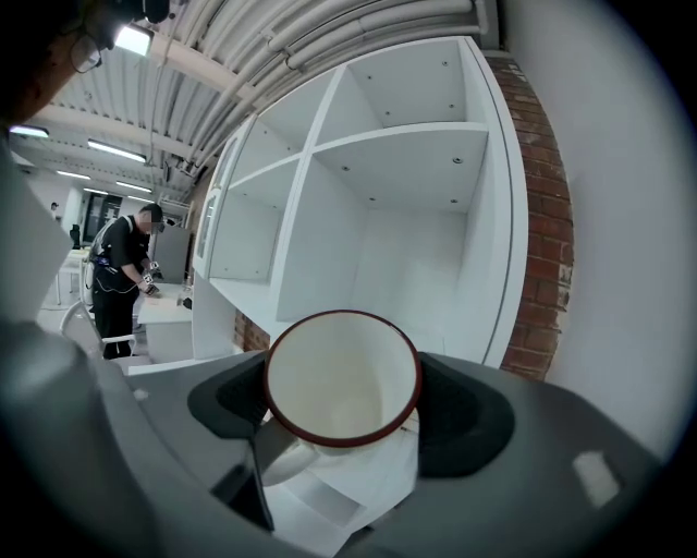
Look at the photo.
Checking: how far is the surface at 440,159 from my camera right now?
19.9 cm.
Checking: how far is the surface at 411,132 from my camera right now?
16.8 cm.
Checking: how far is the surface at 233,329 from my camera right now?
85.9 cm.
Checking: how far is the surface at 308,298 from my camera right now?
31.1 cm.
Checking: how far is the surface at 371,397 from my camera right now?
7.3 cm.
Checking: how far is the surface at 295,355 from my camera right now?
8.8 cm.
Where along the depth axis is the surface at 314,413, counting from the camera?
6.5 cm.
